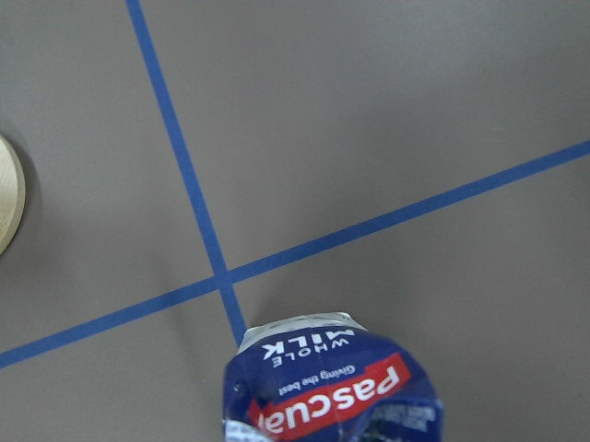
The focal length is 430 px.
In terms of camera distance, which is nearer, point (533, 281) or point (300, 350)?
point (300, 350)

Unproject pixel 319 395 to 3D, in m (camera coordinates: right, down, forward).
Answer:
(0.010, 0.069, 0.172)

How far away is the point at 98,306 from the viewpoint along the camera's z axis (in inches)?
12.03

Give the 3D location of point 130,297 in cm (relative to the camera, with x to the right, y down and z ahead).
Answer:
(-11.8, 5.3, 30.6)

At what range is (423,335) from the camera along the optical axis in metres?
0.303

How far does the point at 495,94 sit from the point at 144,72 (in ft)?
0.884

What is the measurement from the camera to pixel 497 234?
0.312 metres

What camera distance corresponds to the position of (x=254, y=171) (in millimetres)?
319

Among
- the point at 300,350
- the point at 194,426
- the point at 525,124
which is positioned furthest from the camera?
the point at 525,124

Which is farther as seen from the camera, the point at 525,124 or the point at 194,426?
the point at 525,124

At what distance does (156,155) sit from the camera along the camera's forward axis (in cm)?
32.1

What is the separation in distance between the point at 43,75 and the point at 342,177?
243mm

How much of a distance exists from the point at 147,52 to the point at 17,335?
230 mm

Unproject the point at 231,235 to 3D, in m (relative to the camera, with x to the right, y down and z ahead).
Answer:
(-0.046, 0.009, 0.312)

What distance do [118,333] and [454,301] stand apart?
0.784 feet

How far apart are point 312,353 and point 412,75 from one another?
0.771 feet

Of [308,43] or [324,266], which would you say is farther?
[308,43]

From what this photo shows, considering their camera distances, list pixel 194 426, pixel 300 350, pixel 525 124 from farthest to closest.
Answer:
pixel 525 124
pixel 194 426
pixel 300 350

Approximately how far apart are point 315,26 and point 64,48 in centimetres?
19.6

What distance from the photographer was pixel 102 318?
30.4cm

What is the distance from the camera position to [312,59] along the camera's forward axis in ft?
1.086

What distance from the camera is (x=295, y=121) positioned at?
324 millimetres

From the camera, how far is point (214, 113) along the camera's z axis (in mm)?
325
